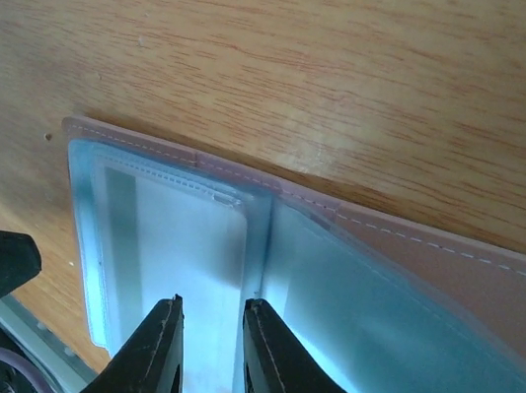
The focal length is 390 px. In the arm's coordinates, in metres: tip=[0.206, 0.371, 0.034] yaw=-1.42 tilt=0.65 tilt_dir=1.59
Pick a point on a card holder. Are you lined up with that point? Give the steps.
Card holder: at (175, 219)
Where the gripper would land if lowered straight down: (242, 292)
Offset right in the picture ~ -0.022 m
Offset up in the picture ~ 0.016 m
Picture right, in the arm's axes = (cos(yaw), sin(yaw)) = (cos(-1.42), sin(-1.42)) = (0.150, -0.989)
Picture up, in the arm's axes = (-sin(yaw), cos(yaw)) = (0.989, 0.150)
Move = offset right * picture right + offset up * picture up = -0.022 * (0.150, -0.989) + 0.016 * (0.989, 0.150) = (0.013, 0.024) m
Target = tip + move = (0.206, 0.371) + (0.013, 0.024) = (0.219, 0.395) m
Length of the move = sqrt(0.013**2 + 0.024**2) = 0.027 m
Lined up (within 0.02 m)? 0.027 >= 0.02, so no
